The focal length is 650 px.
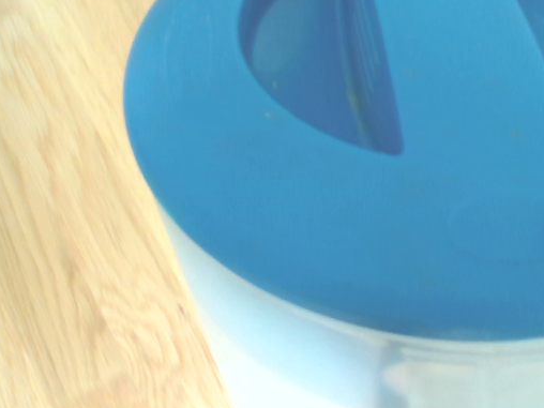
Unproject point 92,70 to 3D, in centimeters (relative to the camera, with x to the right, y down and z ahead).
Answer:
(-11.7, -8.7, 42.2)

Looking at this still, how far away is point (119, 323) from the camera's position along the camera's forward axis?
402mm

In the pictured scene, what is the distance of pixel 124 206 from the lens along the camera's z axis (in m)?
0.412

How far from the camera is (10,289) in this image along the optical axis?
1.339ft

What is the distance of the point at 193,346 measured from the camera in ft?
1.305

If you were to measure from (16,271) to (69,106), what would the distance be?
0.109 m

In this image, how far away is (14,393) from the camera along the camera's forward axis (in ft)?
1.313

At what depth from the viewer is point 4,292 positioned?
408 mm

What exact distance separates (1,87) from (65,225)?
0.101m

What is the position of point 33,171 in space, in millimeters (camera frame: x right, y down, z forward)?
(-152, -21, 416)

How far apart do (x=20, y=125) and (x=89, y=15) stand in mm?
85

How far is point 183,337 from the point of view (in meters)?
0.399

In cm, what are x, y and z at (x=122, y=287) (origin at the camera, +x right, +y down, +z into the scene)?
(-9.3, 5.2, 40.5)

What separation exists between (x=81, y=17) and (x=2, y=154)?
0.103 metres

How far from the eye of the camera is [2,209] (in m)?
0.414

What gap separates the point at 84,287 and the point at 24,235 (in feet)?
0.167

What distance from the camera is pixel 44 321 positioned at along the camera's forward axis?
0.405 meters
